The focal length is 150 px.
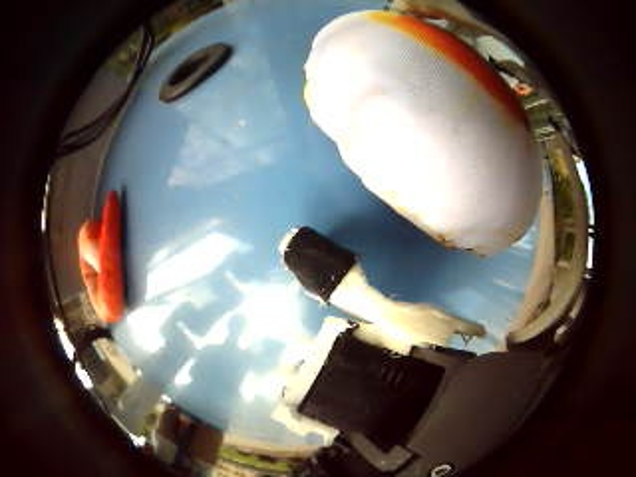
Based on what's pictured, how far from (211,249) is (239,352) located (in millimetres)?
72

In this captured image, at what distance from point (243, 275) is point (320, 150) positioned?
74 millimetres

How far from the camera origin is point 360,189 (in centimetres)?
7.0

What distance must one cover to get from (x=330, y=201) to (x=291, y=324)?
0.07m

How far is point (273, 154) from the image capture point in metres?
0.07

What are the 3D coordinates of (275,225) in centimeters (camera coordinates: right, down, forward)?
(-2.0, -0.5, 7.0)

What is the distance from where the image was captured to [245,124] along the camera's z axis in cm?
6.3

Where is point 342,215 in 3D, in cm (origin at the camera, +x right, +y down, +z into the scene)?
(1.2, -1.0, 7.1)

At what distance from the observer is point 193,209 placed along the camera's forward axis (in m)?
0.07

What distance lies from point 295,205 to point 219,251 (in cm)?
4.6

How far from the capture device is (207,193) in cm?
6.6

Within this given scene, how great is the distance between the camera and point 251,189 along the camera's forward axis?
6.7 centimetres

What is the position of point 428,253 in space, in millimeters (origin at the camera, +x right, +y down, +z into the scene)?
(65, 10, 76)

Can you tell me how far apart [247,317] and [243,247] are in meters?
0.04

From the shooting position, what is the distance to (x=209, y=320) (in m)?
0.07

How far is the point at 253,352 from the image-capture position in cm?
7.7

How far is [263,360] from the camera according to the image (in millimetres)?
79

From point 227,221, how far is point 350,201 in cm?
6.2
